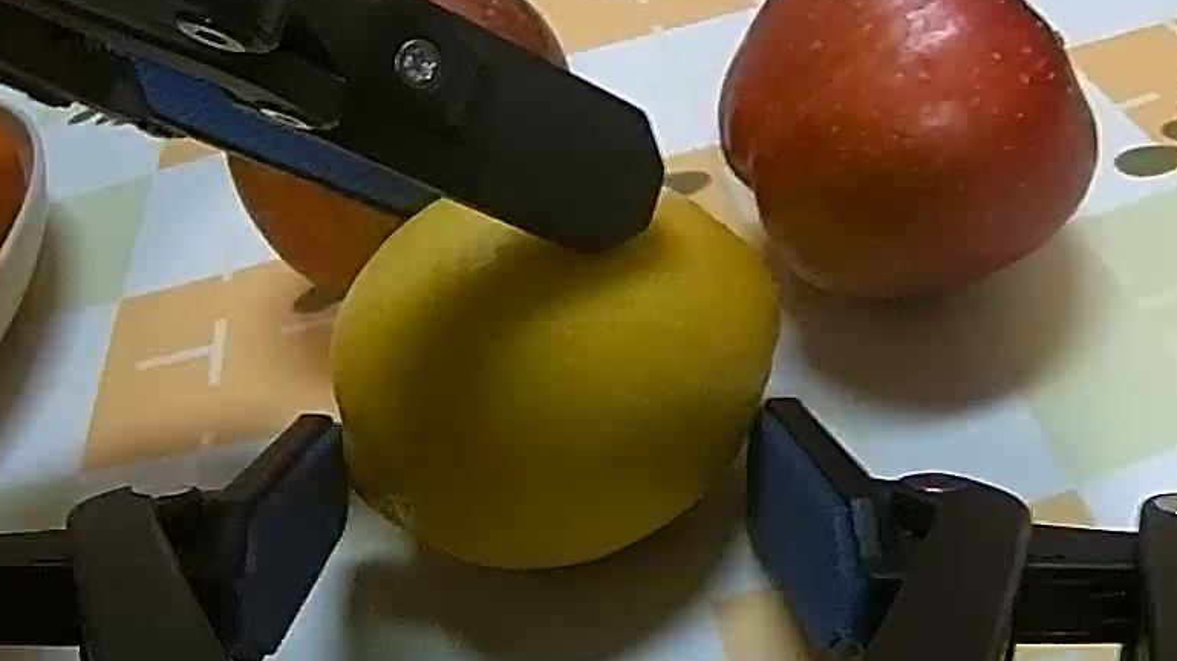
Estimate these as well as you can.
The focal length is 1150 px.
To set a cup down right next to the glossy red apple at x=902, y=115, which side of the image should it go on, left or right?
right
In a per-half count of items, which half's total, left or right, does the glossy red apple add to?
right
